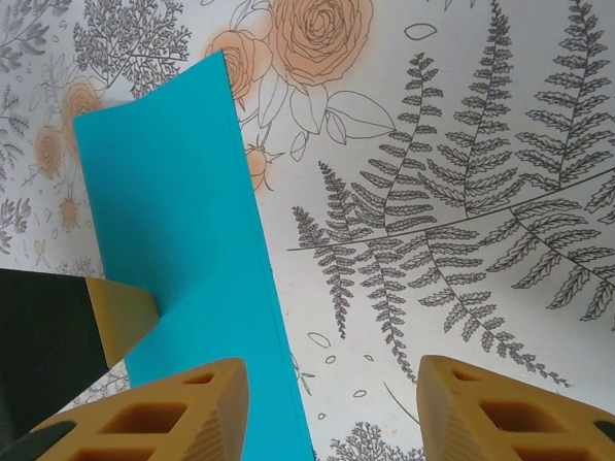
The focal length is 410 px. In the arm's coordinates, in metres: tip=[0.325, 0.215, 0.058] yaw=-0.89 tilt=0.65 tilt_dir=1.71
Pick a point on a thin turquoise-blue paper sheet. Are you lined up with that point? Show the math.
Thin turquoise-blue paper sheet: at (177, 223)
Where the gripper would land if lowered straight down: (406, 321)
Error right in the image ~ -0.106 m
Error up in the image ~ 0.025 m
Image right, in the arm's axes = (cos(yaw), sin(yaw)) = (cos(-0.89), sin(-0.89)) = (0.629, -0.777)
Image up, in the arm's axes = (-sin(yaw), cos(yaw)) = (0.777, 0.629)
Move = error right * image right + error up * image up = -0.106 * (0.629, -0.777) + 0.025 * (0.777, 0.629) = (-0.047, 0.098) m
Goal = tip + move = (0.325, 0.215) + (-0.047, 0.098) = (0.278, 0.313) m
Distance to move = sqrt((-0.047)**2 + 0.098**2) = 0.109 m
Lined up (within 0.02 m)? 0.109 >= 0.02, so no
